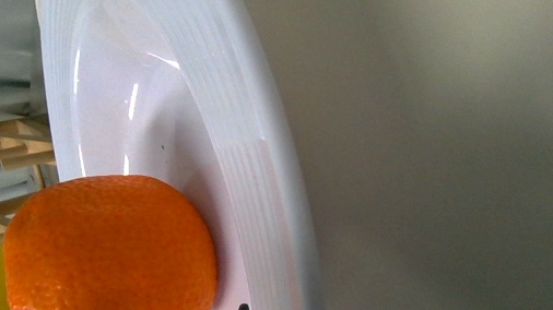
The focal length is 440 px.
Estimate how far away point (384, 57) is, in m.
0.079
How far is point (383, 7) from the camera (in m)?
0.076
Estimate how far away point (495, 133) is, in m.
0.066
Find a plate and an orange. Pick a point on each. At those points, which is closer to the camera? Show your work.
Plate: at (161, 91), depth ≈ 15.3 cm
Orange: at (109, 258), depth ≈ 12.7 cm
Comparison: 12.7 < 15.3
Answer: orange
